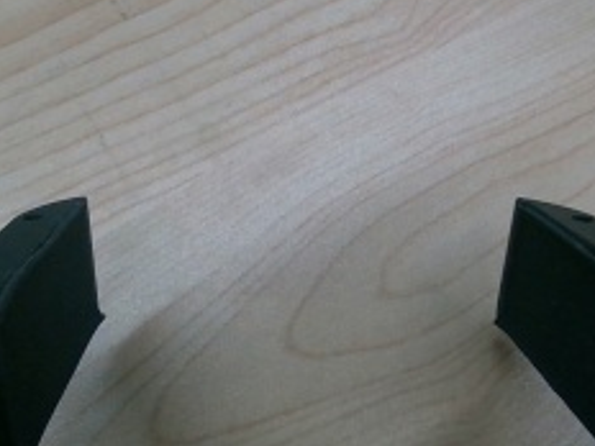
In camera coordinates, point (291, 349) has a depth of 108 millimeters.
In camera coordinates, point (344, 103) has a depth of 135 millimeters.
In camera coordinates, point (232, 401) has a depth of 103 millimeters.
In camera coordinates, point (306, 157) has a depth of 129 millimeters.
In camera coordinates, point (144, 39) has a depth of 146 millimeters.
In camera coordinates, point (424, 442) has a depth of 100 millimeters.
